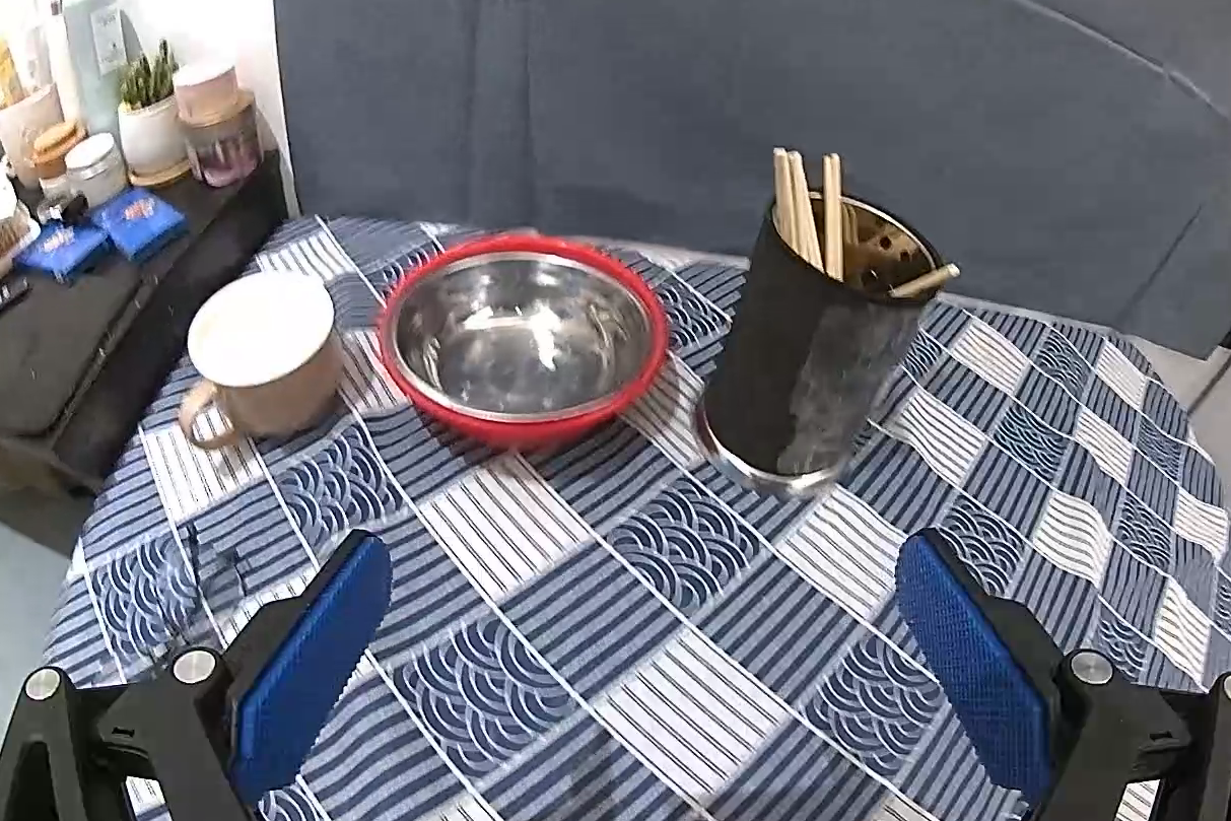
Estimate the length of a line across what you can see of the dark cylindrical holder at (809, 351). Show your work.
Physical size: about 19.1 cm
Opposite edges: (766, 493), (866, 205)
Apparent size = sqrt((866 - 766)^2 + (493 - 205)^2) = 305 px
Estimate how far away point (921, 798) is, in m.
0.25
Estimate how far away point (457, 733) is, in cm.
25.3
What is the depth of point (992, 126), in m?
0.45
